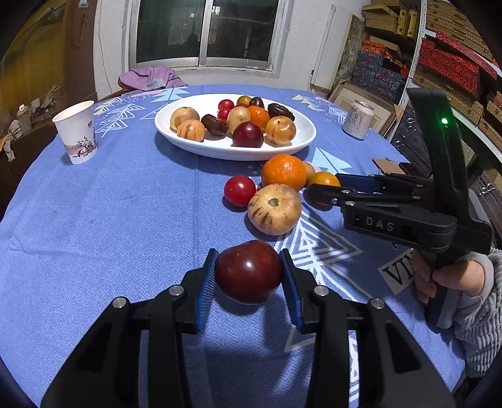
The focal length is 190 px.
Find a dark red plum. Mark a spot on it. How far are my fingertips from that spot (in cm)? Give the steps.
Where the fingertips would meet: pixel (247, 257), depth ≈ 13.1 cm
Dark red plum: pixel (248, 271), depth ≈ 9.3 cm
Ahead = object depth - fingertip depth = 9.3 - 13.1 = -3.8 cm
Right of the fingertips ≈ 0.1 cm
Down from the fingertips ≈ -0.2 cm
Straight-line distance = sqrt(ahead^2 + right^2 + down^2) = sqrt((-3.8)^2 + 0.1^2 + (-0.2)^2) = 3.8 cm
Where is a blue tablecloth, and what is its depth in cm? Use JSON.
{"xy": [110, 213], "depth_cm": 15.8}
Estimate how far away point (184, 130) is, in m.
0.222
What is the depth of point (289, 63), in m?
1.166
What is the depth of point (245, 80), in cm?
121.9
